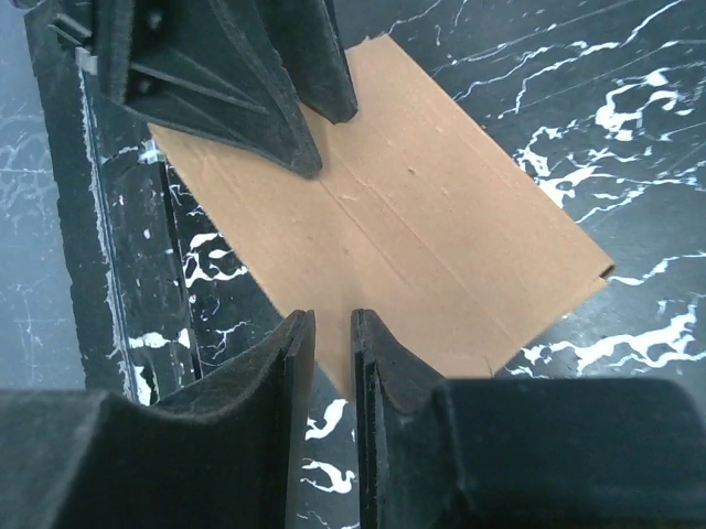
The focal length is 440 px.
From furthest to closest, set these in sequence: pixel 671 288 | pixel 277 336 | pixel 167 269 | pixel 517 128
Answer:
pixel 167 269, pixel 517 128, pixel 671 288, pixel 277 336

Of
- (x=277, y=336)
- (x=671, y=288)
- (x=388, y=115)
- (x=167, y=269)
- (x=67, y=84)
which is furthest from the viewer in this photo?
(x=67, y=84)

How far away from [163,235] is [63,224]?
0.378 feet

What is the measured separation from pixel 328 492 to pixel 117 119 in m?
0.351

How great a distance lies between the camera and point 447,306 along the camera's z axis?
0.179 metres

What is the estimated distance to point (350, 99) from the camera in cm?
20.1

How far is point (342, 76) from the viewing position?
0.192m

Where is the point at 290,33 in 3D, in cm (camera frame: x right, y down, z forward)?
(-2.7, -10.0, 18.4)

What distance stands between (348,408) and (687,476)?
0.930 feet

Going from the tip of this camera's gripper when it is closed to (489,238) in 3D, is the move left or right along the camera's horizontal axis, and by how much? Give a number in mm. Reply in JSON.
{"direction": "right", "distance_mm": 69}

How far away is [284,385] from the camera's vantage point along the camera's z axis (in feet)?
0.345

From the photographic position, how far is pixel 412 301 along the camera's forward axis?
0.178m

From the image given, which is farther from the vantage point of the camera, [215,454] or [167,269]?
[167,269]

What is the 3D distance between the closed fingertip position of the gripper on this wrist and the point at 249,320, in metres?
0.193

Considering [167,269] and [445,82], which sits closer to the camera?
[445,82]

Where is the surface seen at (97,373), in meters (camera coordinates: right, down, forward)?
(-0.224, 0.092, 0.377)

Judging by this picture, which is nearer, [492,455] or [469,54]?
[492,455]

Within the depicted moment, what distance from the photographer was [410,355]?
0.325ft

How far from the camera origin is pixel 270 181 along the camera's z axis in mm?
192

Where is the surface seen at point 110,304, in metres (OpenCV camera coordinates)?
(-0.210, 0.031, 0.372)

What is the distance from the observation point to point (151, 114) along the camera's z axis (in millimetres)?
163

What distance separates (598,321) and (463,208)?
11.9cm

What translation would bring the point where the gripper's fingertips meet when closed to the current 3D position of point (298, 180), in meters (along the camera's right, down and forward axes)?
(-0.017, -0.056, 0.044)

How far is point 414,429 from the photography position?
50 mm

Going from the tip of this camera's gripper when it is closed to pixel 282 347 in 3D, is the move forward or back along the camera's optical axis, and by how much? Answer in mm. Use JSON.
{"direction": "back", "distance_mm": 44}

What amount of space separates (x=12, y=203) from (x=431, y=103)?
0.424m

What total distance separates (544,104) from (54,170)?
0.417m
